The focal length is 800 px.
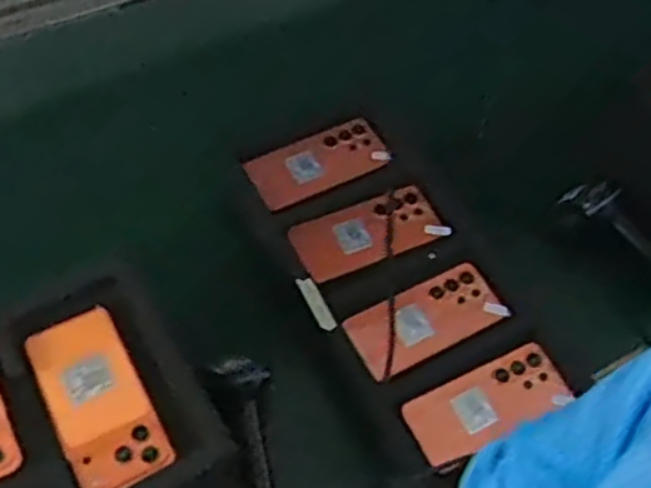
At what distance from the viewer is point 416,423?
765 millimetres

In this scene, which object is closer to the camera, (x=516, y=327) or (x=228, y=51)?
(x=516, y=327)

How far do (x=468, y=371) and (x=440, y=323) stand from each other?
57 mm

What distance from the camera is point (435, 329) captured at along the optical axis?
822 mm

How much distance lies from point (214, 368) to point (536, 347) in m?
0.323

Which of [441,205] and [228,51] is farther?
[228,51]

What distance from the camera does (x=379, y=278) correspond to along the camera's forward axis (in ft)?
2.778

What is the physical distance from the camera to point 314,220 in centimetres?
87.7

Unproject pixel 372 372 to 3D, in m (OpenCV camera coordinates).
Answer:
(0.046, 0.126, 0.782)

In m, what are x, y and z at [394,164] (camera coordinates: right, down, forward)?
(0.082, -0.094, 0.936)

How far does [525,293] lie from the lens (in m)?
0.993

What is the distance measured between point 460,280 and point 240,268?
0.762 feet

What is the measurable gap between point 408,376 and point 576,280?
0.293 m

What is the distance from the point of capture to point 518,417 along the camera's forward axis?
0.774m

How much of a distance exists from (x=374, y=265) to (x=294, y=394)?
161 millimetres

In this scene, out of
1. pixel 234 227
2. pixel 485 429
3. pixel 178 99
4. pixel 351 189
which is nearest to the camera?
pixel 485 429

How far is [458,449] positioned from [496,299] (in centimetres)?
17.1

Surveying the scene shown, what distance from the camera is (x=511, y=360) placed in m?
0.803

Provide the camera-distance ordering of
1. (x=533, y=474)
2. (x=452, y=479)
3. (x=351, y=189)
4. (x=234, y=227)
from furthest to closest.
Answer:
(x=351, y=189), (x=234, y=227), (x=452, y=479), (x=533, y=474)

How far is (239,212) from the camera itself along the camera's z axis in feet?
2.806

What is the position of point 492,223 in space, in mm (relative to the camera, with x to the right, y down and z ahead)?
(201, -25, 952)

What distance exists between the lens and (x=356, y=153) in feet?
3.060

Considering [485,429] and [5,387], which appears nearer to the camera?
[5,387]
